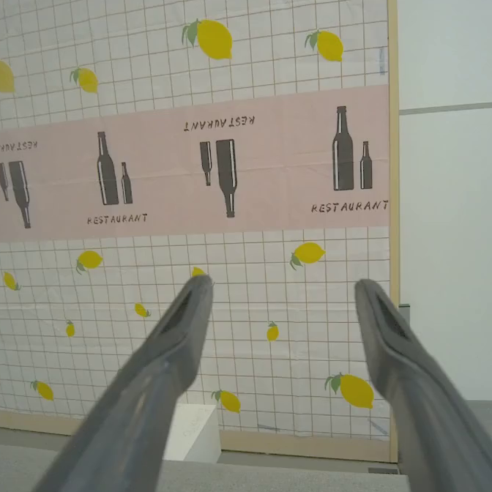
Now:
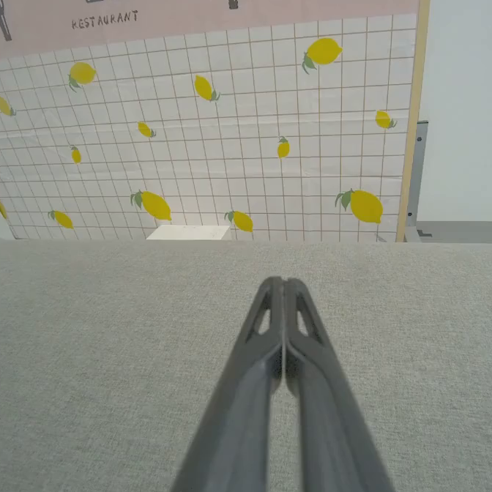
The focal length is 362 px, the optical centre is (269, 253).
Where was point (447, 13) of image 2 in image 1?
[416, 218]
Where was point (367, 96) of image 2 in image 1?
[349, 290]
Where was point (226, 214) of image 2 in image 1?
[213, 393]
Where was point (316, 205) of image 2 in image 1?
[305, 387]
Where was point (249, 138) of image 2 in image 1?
[240, 321]
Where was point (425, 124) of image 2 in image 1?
[407, 307]
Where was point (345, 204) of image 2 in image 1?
[334, 388]
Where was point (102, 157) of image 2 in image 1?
[95, 332]
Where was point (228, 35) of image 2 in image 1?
[225, 236]
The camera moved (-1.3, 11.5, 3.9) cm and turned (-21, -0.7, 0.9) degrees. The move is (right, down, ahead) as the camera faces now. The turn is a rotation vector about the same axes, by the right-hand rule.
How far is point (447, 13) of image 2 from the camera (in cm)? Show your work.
In image 1: (416, 218)
Lens distortion: too large to triangulate
Depth ~ 81.4 cm
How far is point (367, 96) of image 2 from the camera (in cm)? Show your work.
In image 1: (349, 290)
Lens distortion: small
With the camera's turn undone = (349, 290) rotated by (21, 0.7, -0.9) degrees = (356, 153)
Parallax in y = 153 - 96 = 57 px
Pixels from centre = 153 - 253 = -100 px
Depth = (focal length * move down - pixels from centre * move ahead) / parallax = (362 * 11.5 - (-100) * 3.9) / 57 = (4163 - (-390)) / 57 = 4553 / 57 = 79.9 cm
